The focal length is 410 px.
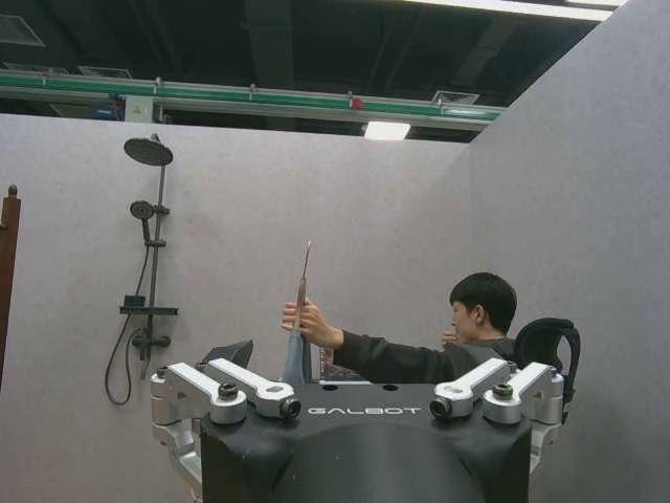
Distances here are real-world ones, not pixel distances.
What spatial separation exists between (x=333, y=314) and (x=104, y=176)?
1515 millimetres

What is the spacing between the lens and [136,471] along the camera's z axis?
2.109 m

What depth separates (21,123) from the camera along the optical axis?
90.15 inches

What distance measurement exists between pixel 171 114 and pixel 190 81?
662 mm

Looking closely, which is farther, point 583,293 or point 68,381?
point 68,381

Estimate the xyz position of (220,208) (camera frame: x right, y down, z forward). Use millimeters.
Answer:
(-627, -262, 2346)

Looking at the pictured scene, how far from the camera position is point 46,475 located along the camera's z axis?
206.3cm

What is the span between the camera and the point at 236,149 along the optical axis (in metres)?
2.402

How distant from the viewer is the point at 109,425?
2.125 meters

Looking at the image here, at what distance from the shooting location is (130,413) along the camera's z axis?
214.5 cm

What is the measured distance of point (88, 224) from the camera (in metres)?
2.255

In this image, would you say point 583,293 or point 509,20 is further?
point 509,20

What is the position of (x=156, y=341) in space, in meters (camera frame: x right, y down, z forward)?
(-0.921, 0.466, 2.168)

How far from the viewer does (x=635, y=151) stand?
1.301 m

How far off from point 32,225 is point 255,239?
1.213m

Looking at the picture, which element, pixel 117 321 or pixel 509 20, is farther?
pixel 509 20

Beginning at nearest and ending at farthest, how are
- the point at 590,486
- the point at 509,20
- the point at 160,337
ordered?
the point at 590,486 < the point at 160,337 < the point at 509,20

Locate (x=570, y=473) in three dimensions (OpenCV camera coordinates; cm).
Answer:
(91.6, 83.8, 154.2)

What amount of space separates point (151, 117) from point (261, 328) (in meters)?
2.804

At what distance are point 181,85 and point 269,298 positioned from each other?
9.478ft

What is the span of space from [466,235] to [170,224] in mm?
1739

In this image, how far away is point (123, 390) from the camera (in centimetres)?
215.5

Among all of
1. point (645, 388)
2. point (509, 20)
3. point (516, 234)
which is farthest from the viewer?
point (509, 20)
